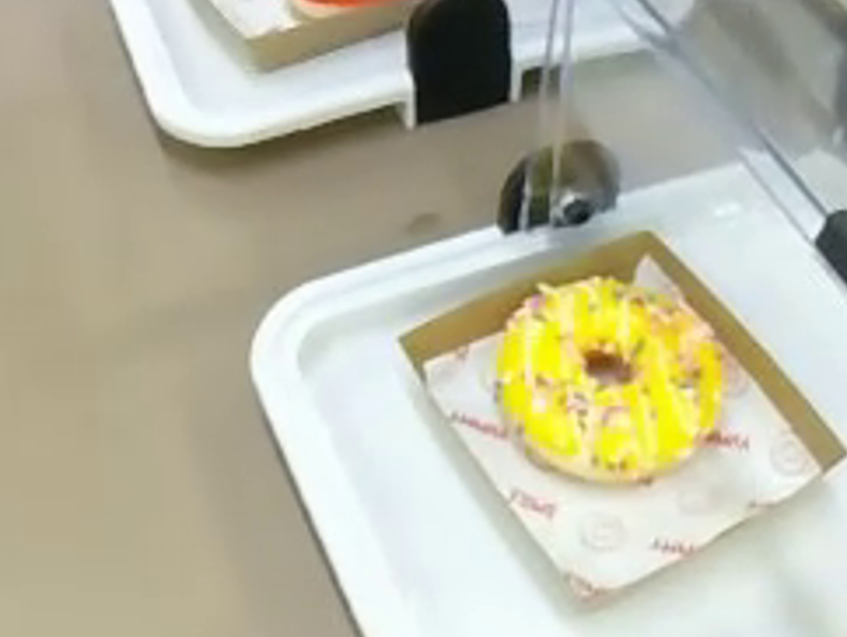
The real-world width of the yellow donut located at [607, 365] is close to 9.0 cm.
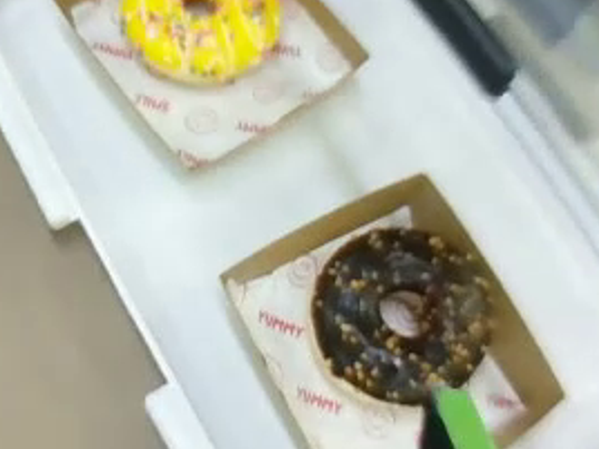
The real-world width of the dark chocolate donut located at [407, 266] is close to 9.1 cm.
